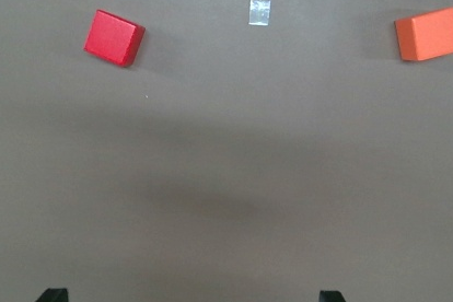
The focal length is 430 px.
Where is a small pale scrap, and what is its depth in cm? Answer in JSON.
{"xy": [259, 12], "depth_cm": 51.1}
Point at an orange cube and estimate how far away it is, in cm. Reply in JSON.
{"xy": [428, 35], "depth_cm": 46.8}
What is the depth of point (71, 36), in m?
0.52
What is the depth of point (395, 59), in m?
0.52
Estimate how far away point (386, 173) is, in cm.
55.4
